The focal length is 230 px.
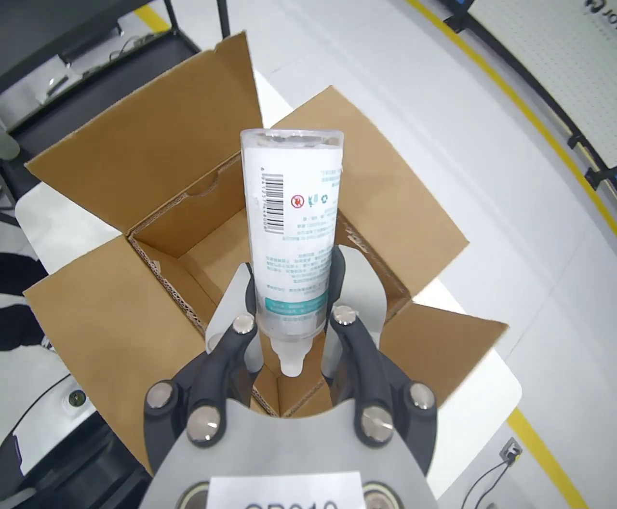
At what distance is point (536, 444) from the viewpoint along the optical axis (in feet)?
3.661

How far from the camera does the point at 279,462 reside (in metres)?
0.051

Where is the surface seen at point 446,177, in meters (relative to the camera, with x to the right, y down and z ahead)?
(0.842, -0.447, 1.318)

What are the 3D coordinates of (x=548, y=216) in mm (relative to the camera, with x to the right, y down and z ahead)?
(1582, -251, 1381)

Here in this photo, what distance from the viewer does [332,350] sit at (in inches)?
3.36

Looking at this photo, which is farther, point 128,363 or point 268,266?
point 128,363

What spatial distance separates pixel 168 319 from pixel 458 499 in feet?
5.303

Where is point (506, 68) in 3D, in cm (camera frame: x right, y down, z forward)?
(156.5, -142.6, 157.8)

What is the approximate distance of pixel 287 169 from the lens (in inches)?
3.19

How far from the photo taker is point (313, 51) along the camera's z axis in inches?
53.07

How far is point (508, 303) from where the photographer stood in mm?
1226

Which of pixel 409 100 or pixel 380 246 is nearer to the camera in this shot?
pixel 380 246

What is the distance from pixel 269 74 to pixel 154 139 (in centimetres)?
138.5

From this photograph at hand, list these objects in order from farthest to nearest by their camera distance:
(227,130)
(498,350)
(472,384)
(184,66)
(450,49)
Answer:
(450,49), (498,350), (472,384), (227,130), (184,66)

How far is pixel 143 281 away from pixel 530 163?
218.0 cm

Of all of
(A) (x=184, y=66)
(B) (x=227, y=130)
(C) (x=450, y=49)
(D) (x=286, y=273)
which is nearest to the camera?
(D) (x=286, y=273)

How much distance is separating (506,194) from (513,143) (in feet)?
1.394

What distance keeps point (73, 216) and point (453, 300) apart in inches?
30.41

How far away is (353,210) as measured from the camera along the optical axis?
313 millimetres

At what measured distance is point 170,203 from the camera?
0.977ft

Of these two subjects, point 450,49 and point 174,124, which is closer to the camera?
point 174,124

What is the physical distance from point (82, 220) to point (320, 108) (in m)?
0.471

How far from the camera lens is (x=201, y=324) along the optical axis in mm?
284
